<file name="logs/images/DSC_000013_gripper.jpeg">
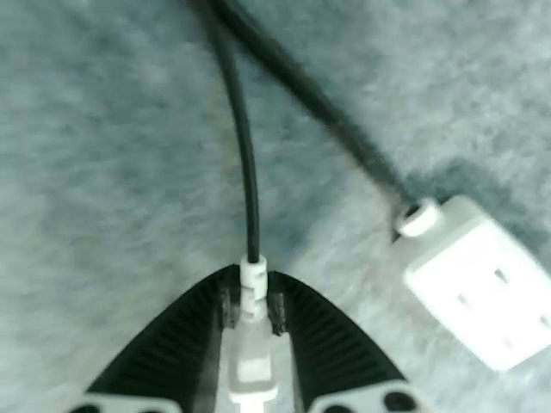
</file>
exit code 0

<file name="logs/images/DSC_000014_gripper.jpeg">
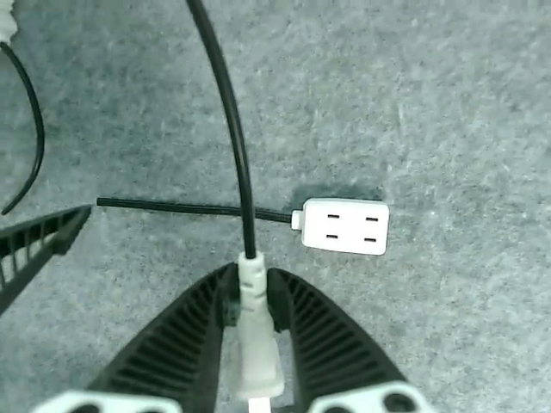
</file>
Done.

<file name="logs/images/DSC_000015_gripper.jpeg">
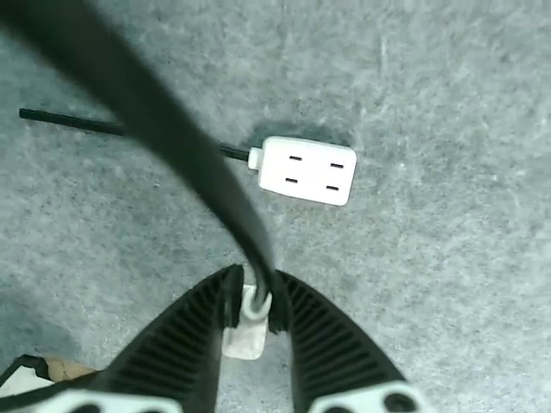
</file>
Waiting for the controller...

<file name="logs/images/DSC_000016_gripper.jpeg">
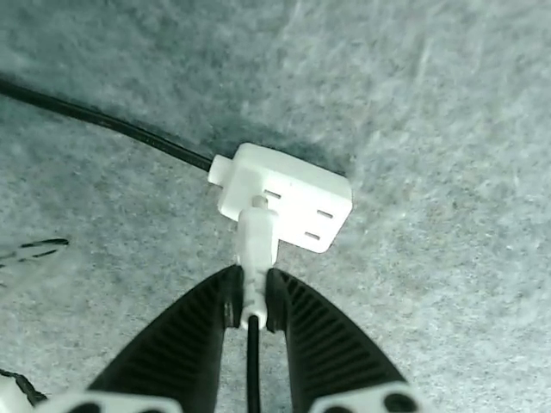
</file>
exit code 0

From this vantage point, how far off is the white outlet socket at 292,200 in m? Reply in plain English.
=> Close to 0.149 m.
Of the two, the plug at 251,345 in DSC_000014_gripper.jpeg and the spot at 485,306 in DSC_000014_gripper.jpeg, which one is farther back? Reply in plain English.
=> The spot at 485,306 in DSC_000014_gripper.jpeg lies farther out.
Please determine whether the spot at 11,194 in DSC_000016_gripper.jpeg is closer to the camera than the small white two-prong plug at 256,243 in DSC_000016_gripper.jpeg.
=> No
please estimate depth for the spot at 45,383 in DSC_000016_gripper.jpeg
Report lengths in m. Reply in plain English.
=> Roughly 0.227 m from the viewpoint.
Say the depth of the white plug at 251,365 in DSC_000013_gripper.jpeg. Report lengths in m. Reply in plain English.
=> It's about 0.112 m away.
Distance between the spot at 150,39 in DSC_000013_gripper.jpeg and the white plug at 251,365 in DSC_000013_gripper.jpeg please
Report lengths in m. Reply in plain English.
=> It's about 0.090 m.
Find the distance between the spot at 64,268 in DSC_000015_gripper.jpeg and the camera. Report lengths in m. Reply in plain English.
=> The camera is 0.241 m from the spot at 64,268 in DSC_000015_gripper.jpeg.
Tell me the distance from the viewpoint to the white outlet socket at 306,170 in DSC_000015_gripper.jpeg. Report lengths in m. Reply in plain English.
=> Maybe 0.201 m.
